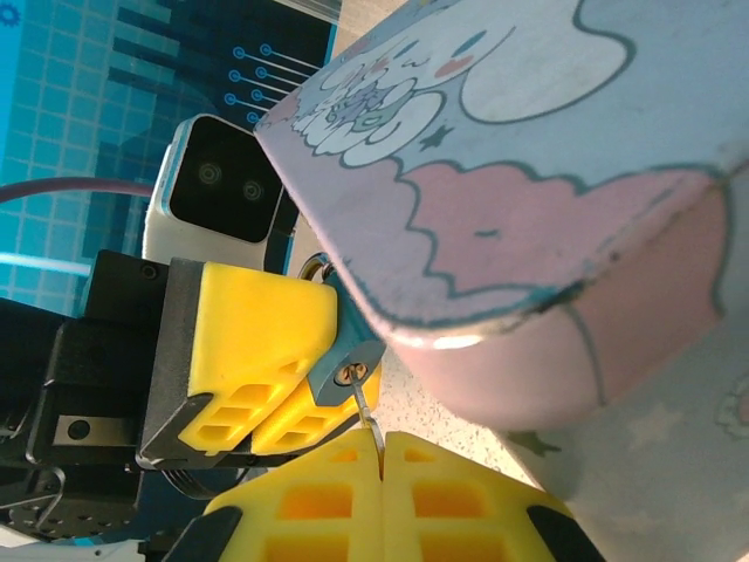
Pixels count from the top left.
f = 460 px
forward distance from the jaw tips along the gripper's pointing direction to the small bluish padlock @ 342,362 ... 2.0cm
